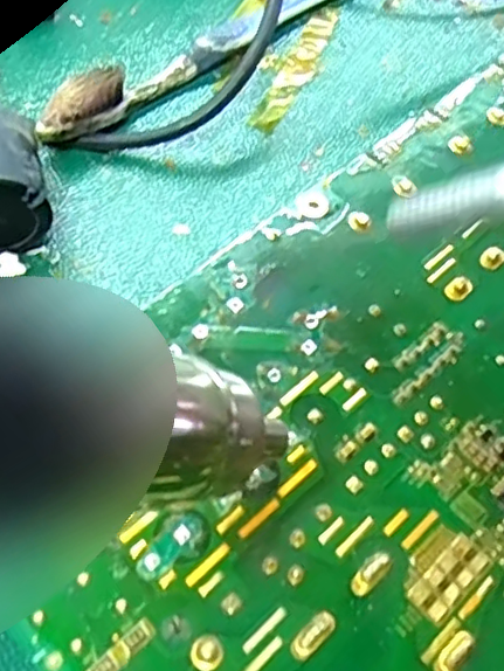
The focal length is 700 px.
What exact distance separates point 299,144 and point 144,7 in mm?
92

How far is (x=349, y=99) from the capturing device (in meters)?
0.26

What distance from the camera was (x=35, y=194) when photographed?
0.19m

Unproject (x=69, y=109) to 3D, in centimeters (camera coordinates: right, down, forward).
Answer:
(-5.6, -6.9, 21.9)

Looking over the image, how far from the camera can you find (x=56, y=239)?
8.33 inches

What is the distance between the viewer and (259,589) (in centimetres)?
12.7

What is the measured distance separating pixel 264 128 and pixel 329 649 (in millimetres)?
182

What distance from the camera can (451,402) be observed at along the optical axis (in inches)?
5.89

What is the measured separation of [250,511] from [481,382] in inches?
2.31

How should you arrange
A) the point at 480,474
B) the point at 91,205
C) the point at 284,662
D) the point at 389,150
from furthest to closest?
the point at 91,205
the point at 389,150
the point at 480,474
the point at 284,662

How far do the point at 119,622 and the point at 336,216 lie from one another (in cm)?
10.8

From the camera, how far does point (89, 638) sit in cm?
12.2

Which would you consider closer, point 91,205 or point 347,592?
point 347,592

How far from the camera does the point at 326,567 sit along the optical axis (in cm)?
13.0

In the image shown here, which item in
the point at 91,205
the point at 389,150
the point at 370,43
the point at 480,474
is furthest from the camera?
the point at 370,43

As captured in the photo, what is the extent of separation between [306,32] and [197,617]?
23.7 cm

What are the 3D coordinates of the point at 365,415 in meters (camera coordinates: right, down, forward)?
(0.024, 0.017, 0.147)

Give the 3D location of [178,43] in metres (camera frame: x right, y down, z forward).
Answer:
(-0.028, -0.111, 0.272)

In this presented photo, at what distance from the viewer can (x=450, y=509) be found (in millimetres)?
137

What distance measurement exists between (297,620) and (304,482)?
0.087 feet

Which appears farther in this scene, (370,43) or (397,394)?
(370,43)

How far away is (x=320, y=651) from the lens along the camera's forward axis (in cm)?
12.1

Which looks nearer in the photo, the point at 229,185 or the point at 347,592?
the point at 347,592
